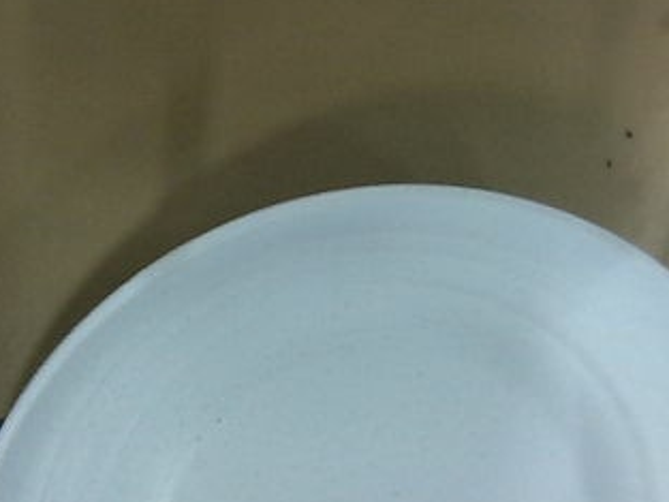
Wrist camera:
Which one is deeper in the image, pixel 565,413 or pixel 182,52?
Pixel 565,413.
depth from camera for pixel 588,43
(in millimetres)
242 mm.
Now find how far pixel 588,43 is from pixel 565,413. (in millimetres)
96 mm.
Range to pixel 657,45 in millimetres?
249 mm.
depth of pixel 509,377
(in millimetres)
258 mm.
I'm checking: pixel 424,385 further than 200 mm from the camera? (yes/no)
Yes.
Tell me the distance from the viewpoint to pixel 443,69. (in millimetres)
231 mm.
